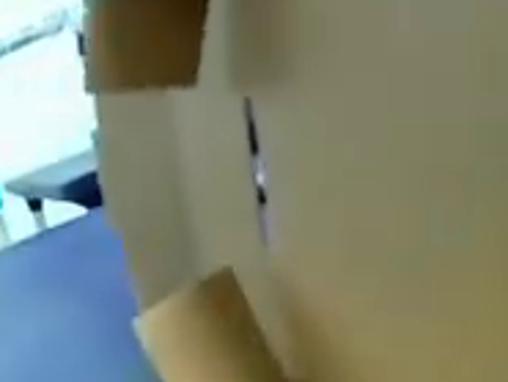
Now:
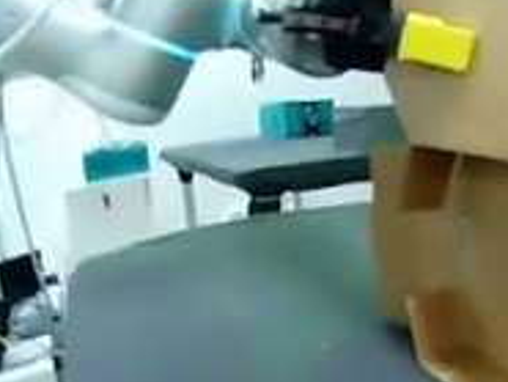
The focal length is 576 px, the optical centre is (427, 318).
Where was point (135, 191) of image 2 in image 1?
out of view
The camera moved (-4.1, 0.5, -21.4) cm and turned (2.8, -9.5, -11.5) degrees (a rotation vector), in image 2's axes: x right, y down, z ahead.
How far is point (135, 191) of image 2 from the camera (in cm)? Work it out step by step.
Same point in image 1: out of view, so can't triangulate
Depth by eye ~ 252.1 cm
